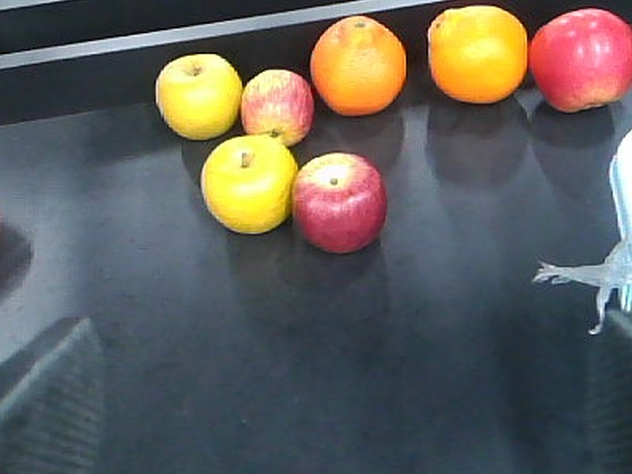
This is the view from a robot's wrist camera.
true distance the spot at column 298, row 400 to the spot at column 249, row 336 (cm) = 7
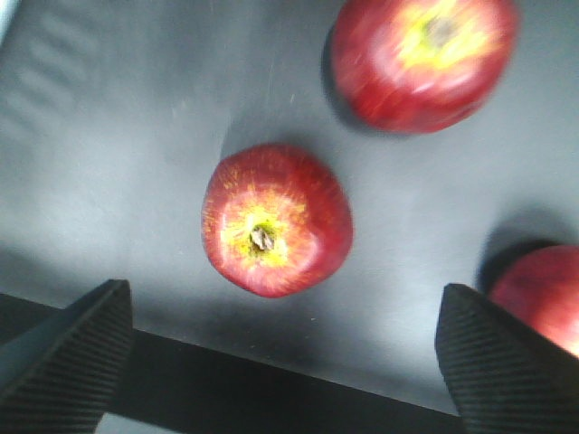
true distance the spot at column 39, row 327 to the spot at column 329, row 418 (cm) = 20
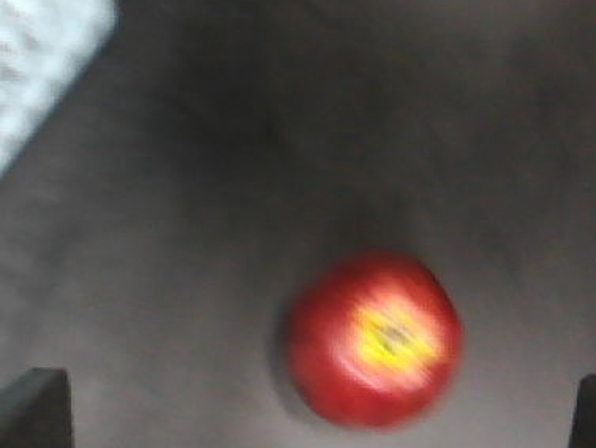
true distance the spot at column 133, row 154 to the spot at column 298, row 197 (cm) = 8
